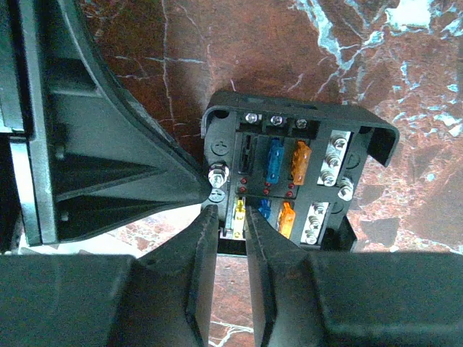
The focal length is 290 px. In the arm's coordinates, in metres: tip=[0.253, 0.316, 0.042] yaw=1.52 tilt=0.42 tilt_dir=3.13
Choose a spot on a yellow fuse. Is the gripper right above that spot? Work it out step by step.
Yellow fuse: pixel (238, 210)
Spot straight below the gripper: (223, 204)
Gap right in the image ~ 0.009 m
Gap up in the image ~ -0.002 m
Image right, in the arm's axes = (cos(yaw), sin(yaw)) = (cos(1.52), sin(1.52)) = (0.051, 0.999)
Image up, in the arm's axes = (-sin(yaw), cos(yaw)) = (-0.999, 0.051)
Move = gap right * image right + gap up * image up = 0.009 * (0.051, 0.999) + (-0.002) * (-0.999, 0.051) = (0.002, 0.009) m
Goal = tip + move = (0.253, 0.316) + (0.002, 0.009) = (0.255, 0.325) m
Distance to move = sqrt(0.002**2 + 0.009**2) = 0.009 m
Lined up (within 0.02 m)? 0.009 < 0.02, so yes
